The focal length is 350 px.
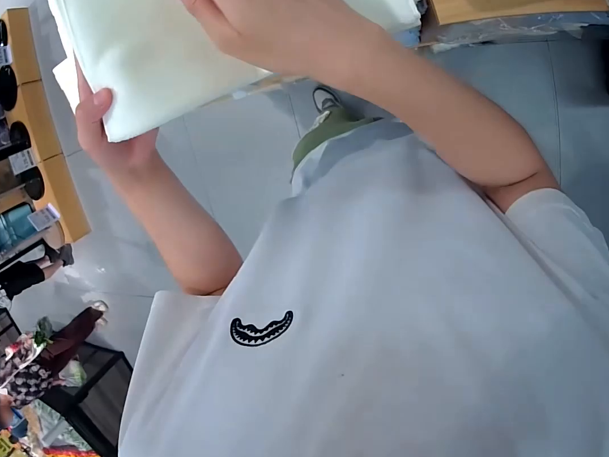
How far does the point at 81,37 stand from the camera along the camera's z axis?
0.20 metres

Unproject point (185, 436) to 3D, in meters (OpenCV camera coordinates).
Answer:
(-0.085, 0.159, 0.219)

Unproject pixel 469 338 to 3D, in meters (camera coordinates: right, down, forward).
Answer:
(0.112, 0.074, 0.208)

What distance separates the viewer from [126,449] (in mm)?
225

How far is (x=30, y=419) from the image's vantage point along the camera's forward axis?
9.375 feet

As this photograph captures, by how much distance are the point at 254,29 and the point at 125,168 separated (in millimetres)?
208

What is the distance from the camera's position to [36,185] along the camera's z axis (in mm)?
2064

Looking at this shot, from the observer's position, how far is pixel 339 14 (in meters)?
0.20

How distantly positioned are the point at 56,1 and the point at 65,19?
0.02m

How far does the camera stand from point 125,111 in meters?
0.24

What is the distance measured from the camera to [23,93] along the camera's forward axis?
69.32 inches

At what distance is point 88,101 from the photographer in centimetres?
22.8

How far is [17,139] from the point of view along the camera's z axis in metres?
1.95

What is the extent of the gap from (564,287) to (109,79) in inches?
15.15

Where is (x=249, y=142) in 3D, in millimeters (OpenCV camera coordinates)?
(-264, -420, 1656)

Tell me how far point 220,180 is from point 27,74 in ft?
5.60
